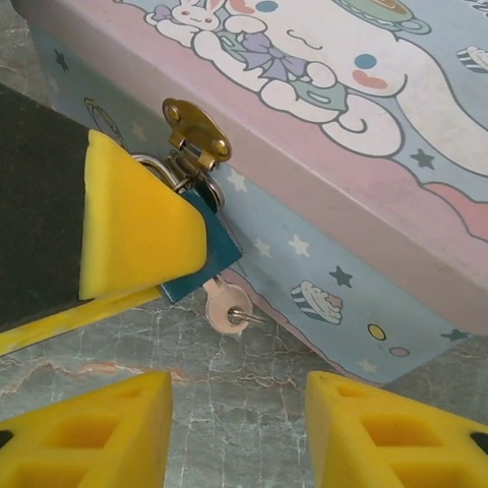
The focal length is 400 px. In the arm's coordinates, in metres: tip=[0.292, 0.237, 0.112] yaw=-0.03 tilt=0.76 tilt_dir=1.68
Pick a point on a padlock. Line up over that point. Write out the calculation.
Padlock: pixel (211, 254)
Spot straight below the gripper: (266, 375)
Error right in the image ≈ -0.008 m
Error up in the image ≈ 0.035 m
Image right, in the arm's axes = (cos(yaw), sin(yaw)) = (cos(-0.03), sin(-0.03)) = (1.000, -0.030)
Image up, in the arm's axes = (-sin(yaw), cos(yaw)) = (0.030, 1.000)
Move = error right · image right + error up · image up = -0.008 · (1.000, -0.030) + 0.035 · (0.030, 1.000) = (-0.007, 0.035) m
Target = tip + move = (0.292, 0.237) + (-0.007, 0.035) = (0.285, 0.272) m
Length of the move = √((-0.007)² + 0.035²) = 0.036 m
Lined up before the move (within 0.02 m)? 0.036 ≥ 0.02, so no
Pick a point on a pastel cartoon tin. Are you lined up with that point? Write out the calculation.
Pastel cartoon tin: pixel (386, 132)
Spot straight below the gripper: (266, 375)
Error right in the image ≈ 0.036 m
Error up in the image ≈ 0.057 m
Image right, in the arm's axes = (cos(yaw), sin(yaw)) = (cos(-0.03), sin(-0.03)) = (1.000, -0.030)
Image up, in the arm's axes = (-sin(yaw), cos(yaw)) = (0.030, 1.000)
Move = error right · image right + error up · image up = 0.036 · (1.000, -0.030) + 0.057 · (0.030, 1.000) = (0.038, 0.056) m
Target = tip + move = (0.292, 0.237) + (0.038, 0.056) = (0.330, 0.293) m
Length of the move = √(0.038² + 0.056²) = 0.068 m
Lined up (within 0.02 m)? 0.068 ≥ 0.02, so no
